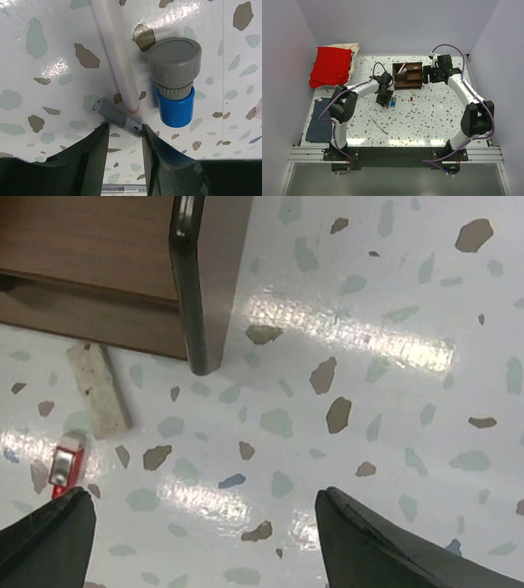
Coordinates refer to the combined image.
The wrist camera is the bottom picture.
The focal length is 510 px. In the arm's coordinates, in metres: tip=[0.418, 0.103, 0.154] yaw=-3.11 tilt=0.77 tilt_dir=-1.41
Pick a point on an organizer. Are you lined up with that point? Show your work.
Organizer: at (88, 240)
Spot straight below the gripper: (238, 438)
Gap right in the image: about -0.051 m
Gap up in the image: about 0.088 m
Image right, in the arm's axes = (cos(yaw), sin(yaw)) = (cos(-3.11), sin(-3.11)) = (-1.000, -0.032)
Image up, in the arm's axes = (-sin(yaw), cos(yaw)) = (0.032, -1.000)
Move = gap right * image right + gap up * image up = -0.051 * (-1.000, -0.032) + 0.088 * (0.032, -1.000) = (0.054, -0.086) m
Goal = tip + move = (0.418, 0.103) + (0.054, -0.086) = (0.472, 0.017) m
Length of the move = sqrt(0.054^2 + (-0.086)^2) = 0.102 m
Lined up (within 0.02 m)? 0.102 >= 0.02, so no
